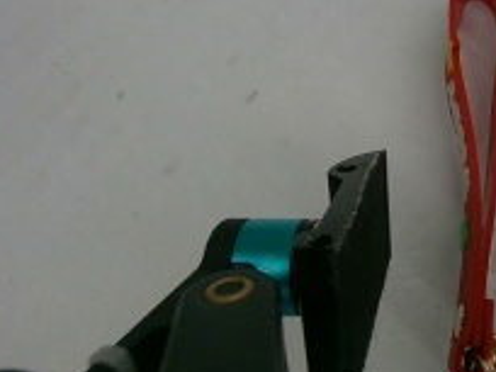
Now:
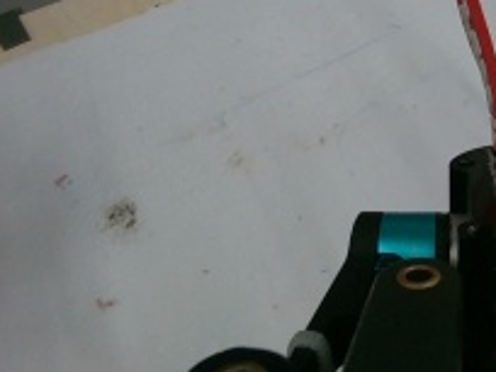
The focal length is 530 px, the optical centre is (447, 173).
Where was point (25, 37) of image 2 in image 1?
out of view
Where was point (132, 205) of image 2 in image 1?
out of view
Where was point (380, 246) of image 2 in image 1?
on the gripper
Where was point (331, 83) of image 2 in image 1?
out of view
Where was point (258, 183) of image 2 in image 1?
out of view
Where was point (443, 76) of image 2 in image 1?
out of view
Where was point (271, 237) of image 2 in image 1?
out of view
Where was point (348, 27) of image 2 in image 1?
out of view
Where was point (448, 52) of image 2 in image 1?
out of view
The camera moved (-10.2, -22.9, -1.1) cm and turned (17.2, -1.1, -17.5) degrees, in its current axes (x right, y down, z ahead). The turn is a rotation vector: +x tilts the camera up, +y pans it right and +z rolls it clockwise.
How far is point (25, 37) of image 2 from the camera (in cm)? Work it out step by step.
Same point in image 1: out of view, so can't triangulate
Depth ~ 41.7 cm
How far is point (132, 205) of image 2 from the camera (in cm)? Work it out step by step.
Same point in image 1: out of view, so can't triangulate
Depth ~ 31.5 cm
